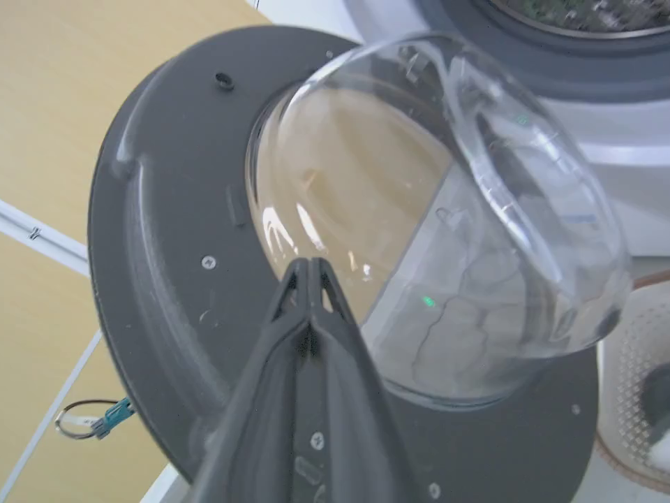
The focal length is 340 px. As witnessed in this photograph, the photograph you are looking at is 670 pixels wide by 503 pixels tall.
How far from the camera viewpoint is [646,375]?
0.423 meters

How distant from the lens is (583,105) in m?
0.383

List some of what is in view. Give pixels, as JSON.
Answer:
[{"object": "bowl", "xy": [438, 209]}]

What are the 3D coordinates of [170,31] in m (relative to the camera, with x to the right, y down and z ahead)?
(-0.446, -0.600, 0.881)

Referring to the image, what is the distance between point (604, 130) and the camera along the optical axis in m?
0.395

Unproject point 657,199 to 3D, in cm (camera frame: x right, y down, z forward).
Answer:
(38.6, -6.2, 42.8)

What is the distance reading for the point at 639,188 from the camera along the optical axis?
42.8 cm

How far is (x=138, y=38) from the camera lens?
0.850 metres

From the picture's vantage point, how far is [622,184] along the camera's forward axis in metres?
0.433

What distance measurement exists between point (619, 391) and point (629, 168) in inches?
10.80

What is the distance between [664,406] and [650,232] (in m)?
0.236

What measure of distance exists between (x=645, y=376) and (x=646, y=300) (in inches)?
3.73

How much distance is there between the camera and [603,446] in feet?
1.312

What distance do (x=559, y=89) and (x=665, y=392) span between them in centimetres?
34.9

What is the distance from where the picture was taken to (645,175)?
0.404m
